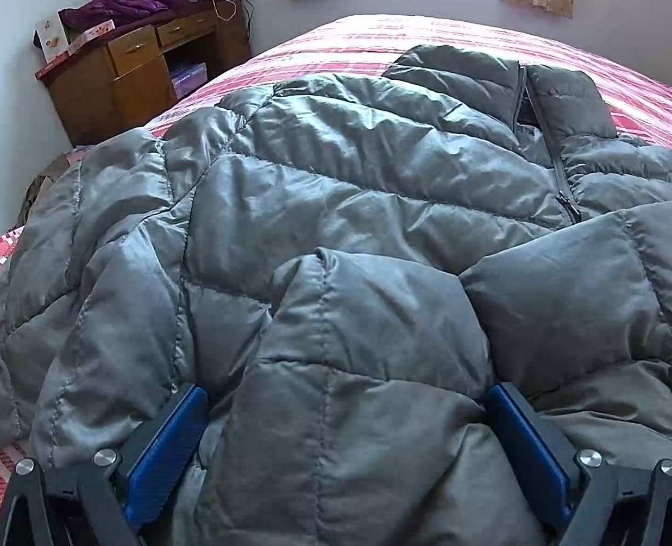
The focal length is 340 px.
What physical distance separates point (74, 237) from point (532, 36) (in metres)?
1.19

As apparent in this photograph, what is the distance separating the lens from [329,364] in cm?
8.1

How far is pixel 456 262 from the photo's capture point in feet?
0.39

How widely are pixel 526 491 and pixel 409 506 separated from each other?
0.03 metres

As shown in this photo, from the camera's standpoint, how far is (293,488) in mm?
63

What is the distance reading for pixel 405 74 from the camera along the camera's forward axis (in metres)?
0.22

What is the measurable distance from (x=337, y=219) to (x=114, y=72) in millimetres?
1423

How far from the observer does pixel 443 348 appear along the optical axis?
90 mm

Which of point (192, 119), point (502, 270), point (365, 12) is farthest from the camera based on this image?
point (365, 12)

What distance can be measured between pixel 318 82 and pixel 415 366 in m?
0.18

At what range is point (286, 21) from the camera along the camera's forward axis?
1.61 metres

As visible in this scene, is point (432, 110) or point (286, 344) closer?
point (286, 344)

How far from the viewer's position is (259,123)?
160 millimetres

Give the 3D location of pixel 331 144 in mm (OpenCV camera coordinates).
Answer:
(-3, -61, 150)

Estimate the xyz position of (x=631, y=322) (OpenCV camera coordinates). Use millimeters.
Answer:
(95, 15, 76)

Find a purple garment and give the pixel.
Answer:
(125,4)

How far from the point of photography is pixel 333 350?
0.272 feet

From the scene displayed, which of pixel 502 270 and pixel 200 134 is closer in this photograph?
pixel 502 270
